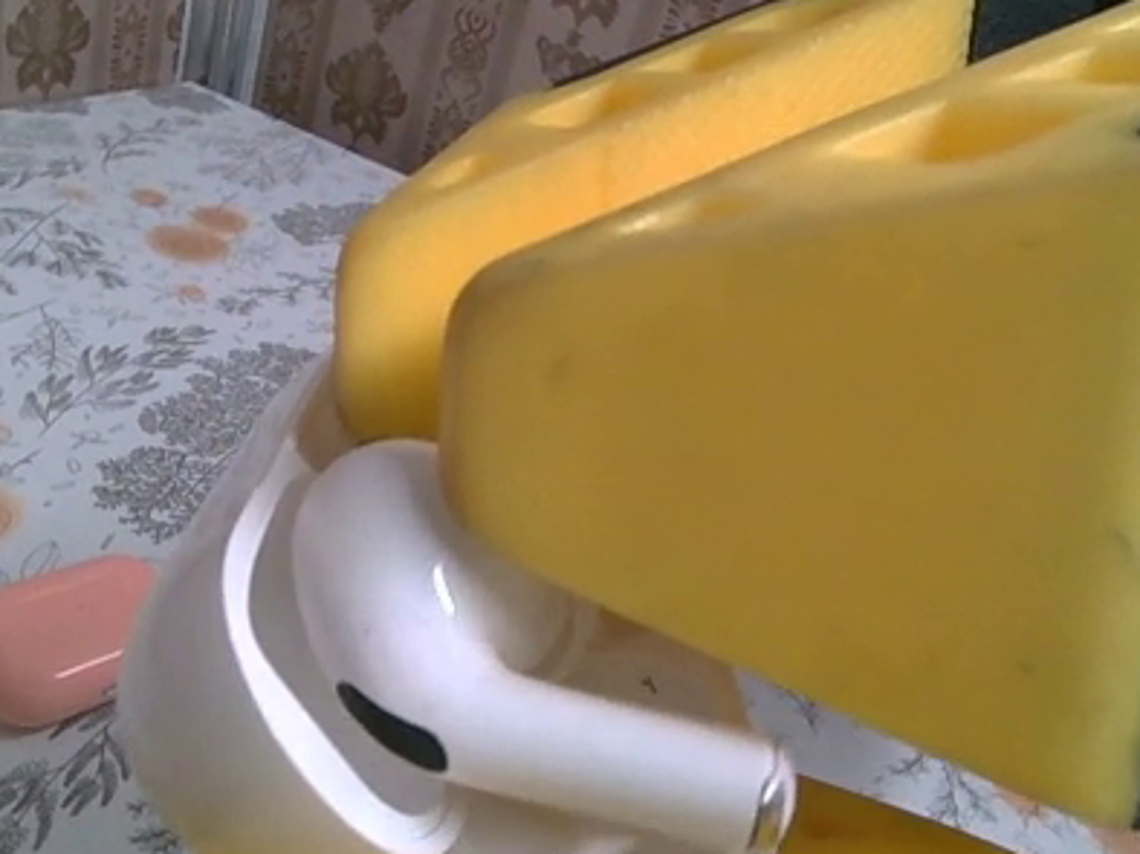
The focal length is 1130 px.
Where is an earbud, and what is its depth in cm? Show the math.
Location: (432, 629)
Endpoints: (300, 503), (694, 844)
Size in the image = √((694 − 300)² + (844 − 503)²) = 521 px
Physical size ≈ 3.0 cm
Depth = focal length × physical size / size in the image = 1130 × 3.0 / 521 = 6.5 cm
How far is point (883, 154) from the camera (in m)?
0.064
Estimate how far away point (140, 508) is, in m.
0.382
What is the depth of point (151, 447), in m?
0.413
